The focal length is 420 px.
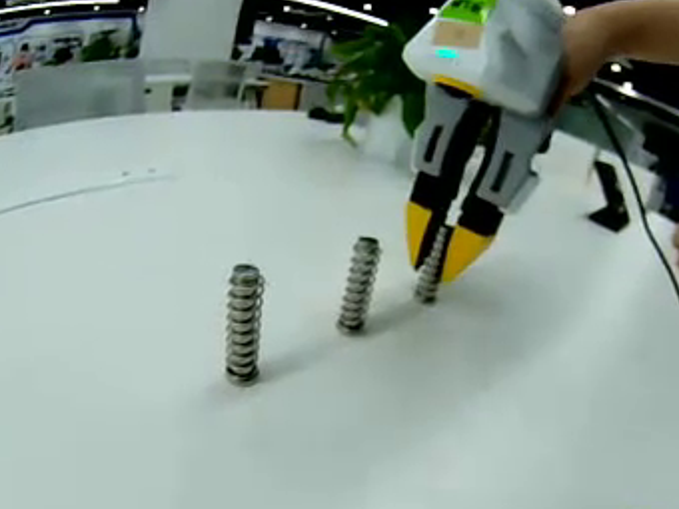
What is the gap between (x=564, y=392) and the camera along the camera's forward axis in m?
0.229

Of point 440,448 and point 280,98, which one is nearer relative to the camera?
point 440,448

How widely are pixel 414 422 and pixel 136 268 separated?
0.717ft

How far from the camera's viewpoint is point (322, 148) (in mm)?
767

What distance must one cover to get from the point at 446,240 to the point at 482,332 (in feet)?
0.226

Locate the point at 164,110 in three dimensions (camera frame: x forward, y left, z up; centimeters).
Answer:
(256.7, 116.8, 100.1)

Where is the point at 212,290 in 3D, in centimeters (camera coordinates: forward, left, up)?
(27.2, 8.4, -2.2)

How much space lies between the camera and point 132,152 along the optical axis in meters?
0.590

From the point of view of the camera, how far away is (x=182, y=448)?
0.508ft

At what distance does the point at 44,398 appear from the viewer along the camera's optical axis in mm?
161

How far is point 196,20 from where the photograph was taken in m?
4.616

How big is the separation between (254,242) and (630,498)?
0.322 m

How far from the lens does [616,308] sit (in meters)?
0.372

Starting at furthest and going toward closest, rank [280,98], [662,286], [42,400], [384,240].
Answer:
[280,98] > [662,286] > [384,240] > [42,400]

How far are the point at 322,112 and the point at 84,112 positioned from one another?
2.512ft

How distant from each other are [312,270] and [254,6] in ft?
21.831

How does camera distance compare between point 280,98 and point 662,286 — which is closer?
point 662,286

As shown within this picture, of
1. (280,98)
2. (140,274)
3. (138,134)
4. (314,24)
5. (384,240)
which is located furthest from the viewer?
(314,24)

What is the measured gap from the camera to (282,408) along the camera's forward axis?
0.188 metres

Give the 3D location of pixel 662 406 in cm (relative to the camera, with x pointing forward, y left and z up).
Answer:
(22.9, -23.6, -10.1)

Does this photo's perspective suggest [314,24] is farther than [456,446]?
Yes

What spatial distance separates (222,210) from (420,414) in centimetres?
28.7

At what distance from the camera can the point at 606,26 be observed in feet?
0.710
